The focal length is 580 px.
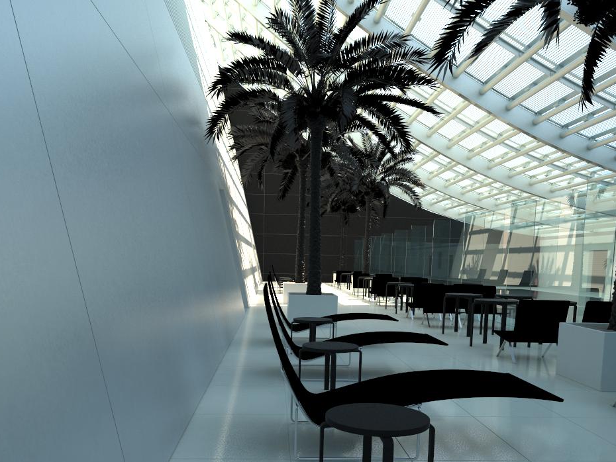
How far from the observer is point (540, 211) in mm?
11739

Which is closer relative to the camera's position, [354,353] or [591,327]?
[591,327]

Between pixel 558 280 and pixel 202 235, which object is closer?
pixel 202 235

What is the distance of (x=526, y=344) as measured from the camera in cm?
972

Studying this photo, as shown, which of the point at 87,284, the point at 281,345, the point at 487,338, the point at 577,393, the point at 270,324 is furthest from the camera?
the point at 487,338

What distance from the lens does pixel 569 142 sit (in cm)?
1880

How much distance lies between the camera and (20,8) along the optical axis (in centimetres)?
293

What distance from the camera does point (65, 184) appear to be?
115 inches

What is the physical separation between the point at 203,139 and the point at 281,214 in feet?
79.6

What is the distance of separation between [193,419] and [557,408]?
337 centimetres

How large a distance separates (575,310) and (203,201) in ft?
20.9

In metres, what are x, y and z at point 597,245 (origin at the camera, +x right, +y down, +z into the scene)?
(4.48, 0.23, 9.09)

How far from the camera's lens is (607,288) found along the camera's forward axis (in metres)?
9.06

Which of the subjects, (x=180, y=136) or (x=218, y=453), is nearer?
(x=218, y=453)

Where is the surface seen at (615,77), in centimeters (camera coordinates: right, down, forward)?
(719, -353, 1441)

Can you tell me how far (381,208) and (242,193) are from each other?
1002cm

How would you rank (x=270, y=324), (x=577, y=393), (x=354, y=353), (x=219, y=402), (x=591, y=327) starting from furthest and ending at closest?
(x=354, y=353) > (x=591, y=327) > (x=577, y=393) > (x=219, y=402) > (x=270, y=324)

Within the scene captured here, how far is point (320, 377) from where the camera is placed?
6466 millimetres

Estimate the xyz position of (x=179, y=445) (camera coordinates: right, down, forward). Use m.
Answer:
(-0.92, 1.52, 3.92)

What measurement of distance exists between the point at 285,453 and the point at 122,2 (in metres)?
4.66

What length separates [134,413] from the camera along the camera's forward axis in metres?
3.11

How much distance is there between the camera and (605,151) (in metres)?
18.9

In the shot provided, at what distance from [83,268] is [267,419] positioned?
2.39 m
